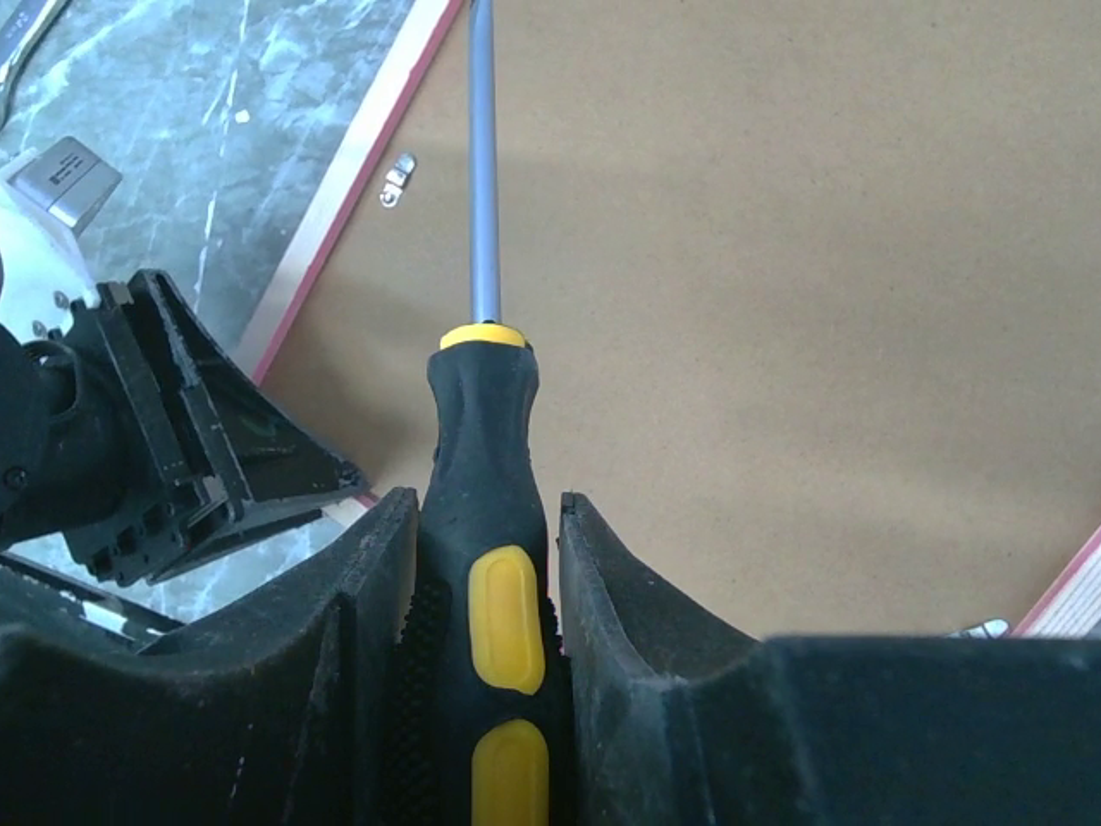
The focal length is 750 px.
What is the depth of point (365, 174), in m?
0.33
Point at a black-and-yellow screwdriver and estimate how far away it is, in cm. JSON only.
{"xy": [489, 448], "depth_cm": 12.5}
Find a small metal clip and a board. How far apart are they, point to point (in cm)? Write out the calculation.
Small metal clip: at (398, 178), depth ≈ 32.5 cm
Board: at (842, 258), depth ≈ 27.0 cm
Difference in the image plane ≈ 17.6 cm
Depth difference = 32.5 - 27.0 = 5.5 cm
Straight-line distance = √(difference in the image plane² + depth difference²) = √(17.6² + 5.5²) = 18.4 cm
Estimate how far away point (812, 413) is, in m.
0.28
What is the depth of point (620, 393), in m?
0.30
